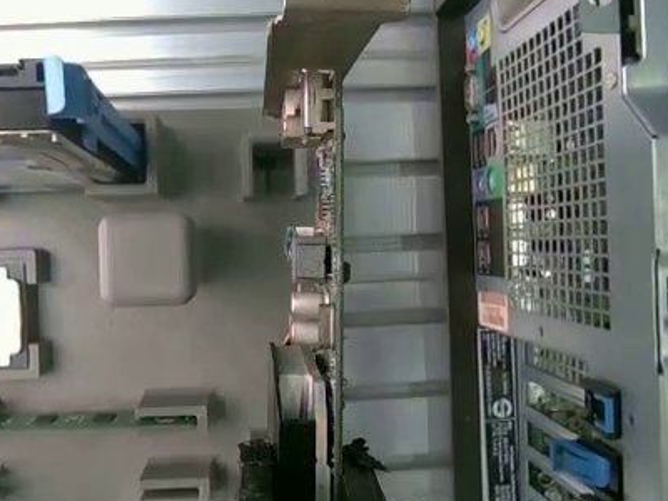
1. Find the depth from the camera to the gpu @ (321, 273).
Around 5.8 inches.
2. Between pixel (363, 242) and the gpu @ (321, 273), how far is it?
Around 8.3 inches.
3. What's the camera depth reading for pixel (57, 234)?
Around 13.0 inches.
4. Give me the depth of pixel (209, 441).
Around 13.4 inches.
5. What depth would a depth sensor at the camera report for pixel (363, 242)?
Around 14.1 inches.
